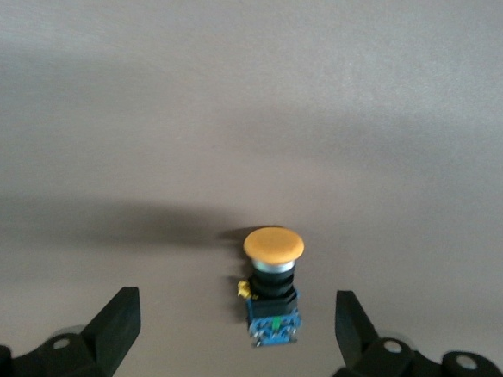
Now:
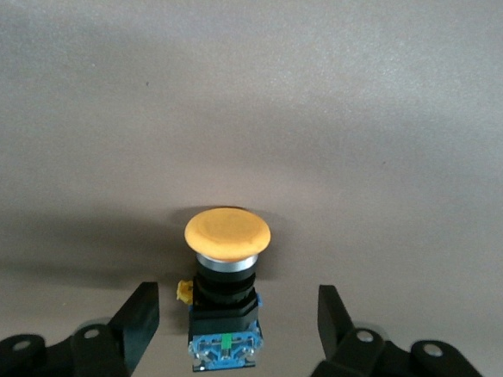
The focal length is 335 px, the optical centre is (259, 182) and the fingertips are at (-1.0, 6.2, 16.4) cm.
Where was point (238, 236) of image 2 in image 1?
[281, 246]
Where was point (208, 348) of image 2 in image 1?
[262, 328]
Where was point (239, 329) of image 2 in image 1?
[285, 313]
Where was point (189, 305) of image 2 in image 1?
[248, 298]
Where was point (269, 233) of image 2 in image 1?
[303, 244]
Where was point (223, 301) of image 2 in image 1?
[273, 294]
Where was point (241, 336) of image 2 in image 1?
[286, 318]
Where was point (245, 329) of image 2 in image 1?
[288, 313]
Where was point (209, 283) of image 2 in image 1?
[262, 281]
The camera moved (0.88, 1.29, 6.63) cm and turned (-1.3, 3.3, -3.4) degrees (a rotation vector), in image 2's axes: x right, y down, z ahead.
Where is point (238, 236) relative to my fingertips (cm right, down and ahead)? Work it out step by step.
In image 1: (281, 246)
Lens distortion: small
Without the rotation = (281, 246) rotated by (1.3, -3.3, 3.4) degrees = (258, 239)
Shift in x = 258 - 238 = 20 px
Pixels from centre = 258 - 259 = -1 px
Depth = (focal length · move right - pixels from centre · move ahead) / shift = (335 · 0.88 - (-1) · 6.63) / 20 = (294.8 - (-6.63)) / 20 = 301.43 / 20 = 15.1 cm
Right of the camera = (x - centre x) · depth / focal length = (238 - 259) · 15.1 / 335 = -0.9 cm
Down from the camera = (y - centre y) · depth / focal length = (236 - 182) · 15.1 / 335 = 2.4 cm
From the fingertips = (right, down, depth) - fingertips = (-0.9, 2.4, 15.1) - (-1.0, 6.2, 16.4) = (0.1, -3.8, -1.3) cm
Would closing now pinch that exact spot? no
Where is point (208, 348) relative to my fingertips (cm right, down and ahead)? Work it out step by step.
In image 1: (262, 328)
Lens distortion: small
Without the rotation = (262, 328) rotated by (1.3, -3.3, 3.4) degrees = (234, 319)
Shift in y = 319 - 348 = -29 px
Pixels from centre = 319 - 182 = 137 px
Depth = (focal length · move down - pixels from centre · move ahead) / shift = (335 · 1.29 - 137 · 6.63) / (-29) = (432.15 - 908.31) / (-29) = -476.16 / (-29) = 16.4 cm
Right of the camera = (x - centre x) · depth / focal length = (208 - 259) · 16.4 / 335 = -2.5 cm
Down from the camera = (y - centre y) · depth / focal length = (348 - 182) · 16.4 / 335 = 8.1 cm
From the fingertips = (right, down, depth) - fingertips = (-2.5, 8.1, 16.4) - (-1.0, 6.2, 16.4) = (-1.5, 1.9, 0.0) cm
Would closing now pinch that exact spot? no
